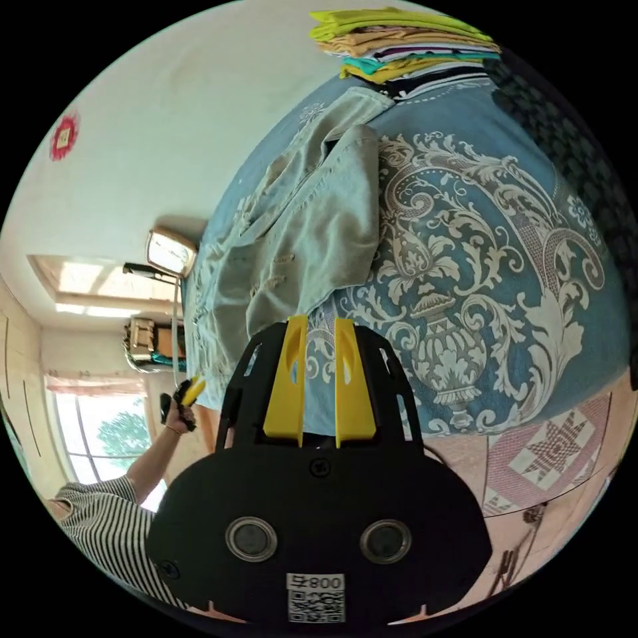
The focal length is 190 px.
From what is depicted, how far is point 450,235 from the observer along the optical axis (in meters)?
0.15

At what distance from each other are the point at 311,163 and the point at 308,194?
0.08 m

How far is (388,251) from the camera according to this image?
200 millimetres

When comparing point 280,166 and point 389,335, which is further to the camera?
point 280,166

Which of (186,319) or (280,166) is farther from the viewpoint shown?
(186,319)

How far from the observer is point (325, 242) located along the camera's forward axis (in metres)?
0.27

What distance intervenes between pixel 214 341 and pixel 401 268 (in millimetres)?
562

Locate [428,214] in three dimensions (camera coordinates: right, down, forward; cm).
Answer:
(11.9, -12.3, 16.4)

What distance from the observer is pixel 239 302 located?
42.4 centimetres

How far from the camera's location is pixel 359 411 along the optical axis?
0.07 m

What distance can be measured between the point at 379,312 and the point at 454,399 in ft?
0.40

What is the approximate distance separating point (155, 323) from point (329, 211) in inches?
116.10

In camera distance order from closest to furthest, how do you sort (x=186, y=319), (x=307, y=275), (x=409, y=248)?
(x=409, y=248)
(x=307, y=275)
(x=186, y=319)

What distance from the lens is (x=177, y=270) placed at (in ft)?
3.64

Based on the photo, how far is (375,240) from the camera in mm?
207

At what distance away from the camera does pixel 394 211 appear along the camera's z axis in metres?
0.19

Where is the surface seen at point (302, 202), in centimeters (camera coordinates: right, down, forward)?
(-3.8, -23.7, 31.3)

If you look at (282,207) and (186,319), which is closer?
(282,207)

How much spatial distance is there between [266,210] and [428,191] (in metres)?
0.37

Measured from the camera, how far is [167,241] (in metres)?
0.85

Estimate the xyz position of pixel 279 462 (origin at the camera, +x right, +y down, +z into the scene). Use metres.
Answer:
(-0.012, 0.040, 0.046)

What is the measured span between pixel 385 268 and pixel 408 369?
0.11m

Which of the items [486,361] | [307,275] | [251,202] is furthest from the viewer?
[251,202]
